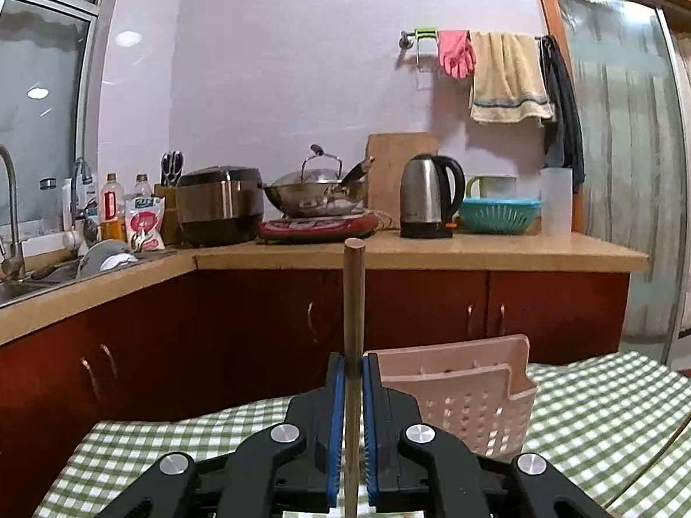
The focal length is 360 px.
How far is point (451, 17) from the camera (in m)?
1.09
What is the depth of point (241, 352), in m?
0.91
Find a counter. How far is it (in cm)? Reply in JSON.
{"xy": [412, 251], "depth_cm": 76.5}
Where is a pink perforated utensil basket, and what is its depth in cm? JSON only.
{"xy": [470, 401], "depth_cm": 31.6}
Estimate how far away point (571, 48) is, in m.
1.20
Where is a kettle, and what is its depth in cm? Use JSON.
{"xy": [427, 199], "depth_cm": 93.2}
